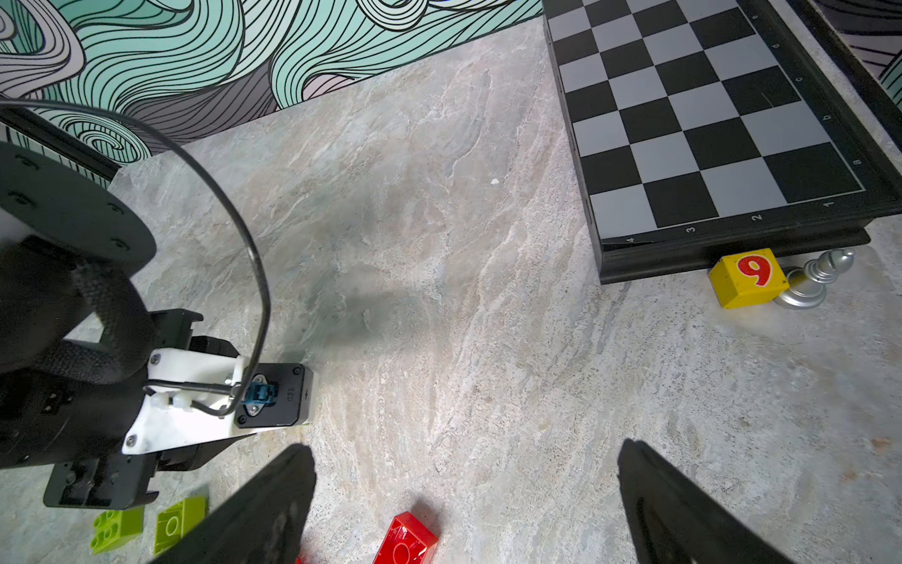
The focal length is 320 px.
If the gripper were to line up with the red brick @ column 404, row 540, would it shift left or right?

Left

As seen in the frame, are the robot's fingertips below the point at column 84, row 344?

Yes

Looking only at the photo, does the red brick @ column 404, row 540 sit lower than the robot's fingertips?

Yes

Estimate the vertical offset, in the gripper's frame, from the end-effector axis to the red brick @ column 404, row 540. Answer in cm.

Down by 17.2 centimetres

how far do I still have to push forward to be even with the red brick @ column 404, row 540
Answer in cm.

6.3 centimetres

